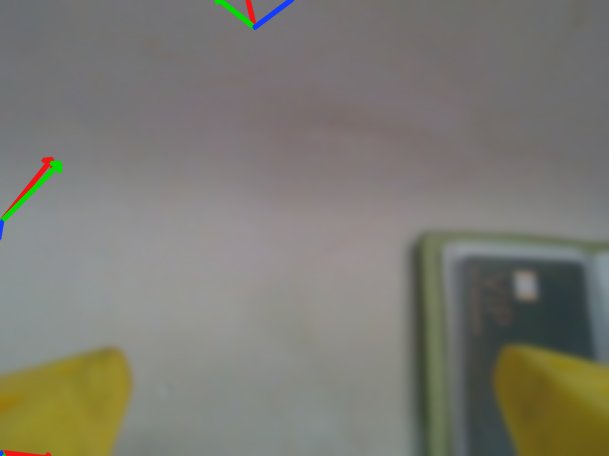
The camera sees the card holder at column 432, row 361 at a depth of 15cm.
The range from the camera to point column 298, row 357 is 15cm.
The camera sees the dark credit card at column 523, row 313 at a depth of 15cm.
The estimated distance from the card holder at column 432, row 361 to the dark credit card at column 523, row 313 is 4cm.
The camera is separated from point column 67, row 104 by 16cm.
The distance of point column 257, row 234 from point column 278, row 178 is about 3cm.
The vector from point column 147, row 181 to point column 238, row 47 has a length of 8cm.
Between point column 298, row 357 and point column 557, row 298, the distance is 11cm.
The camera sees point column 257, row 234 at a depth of 16cm.
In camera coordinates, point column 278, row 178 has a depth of 16cm.
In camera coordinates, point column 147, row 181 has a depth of 16cm.
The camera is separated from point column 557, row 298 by 15cm.
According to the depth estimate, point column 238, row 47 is 17cm from the camera.
